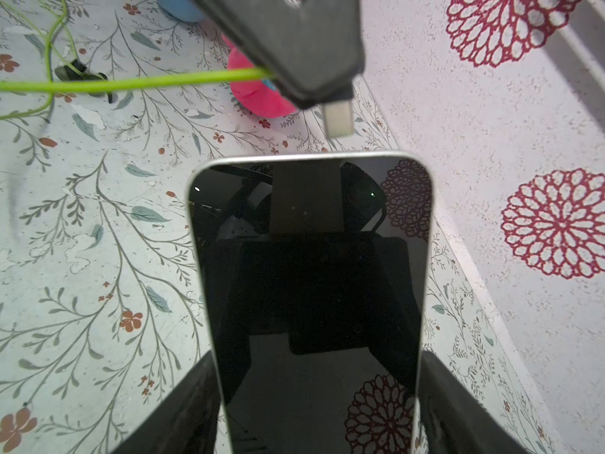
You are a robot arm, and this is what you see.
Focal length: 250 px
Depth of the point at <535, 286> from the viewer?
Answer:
It's roughly 43.5 centimetres from the lens.
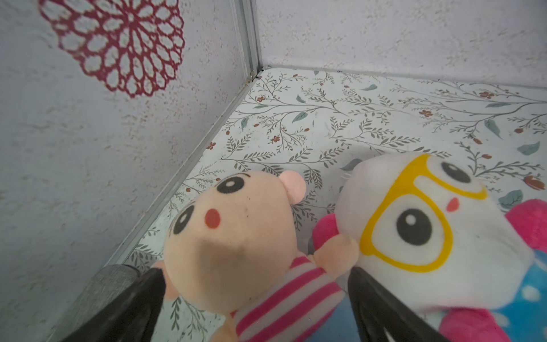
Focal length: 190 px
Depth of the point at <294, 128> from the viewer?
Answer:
It's roughly 30.3 centimetres from the lens.
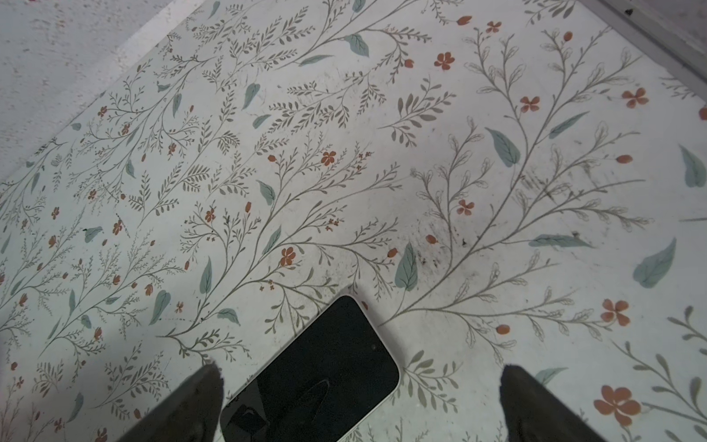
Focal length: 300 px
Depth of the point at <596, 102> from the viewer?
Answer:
It's roughly 20.1 centimetres from the lens.
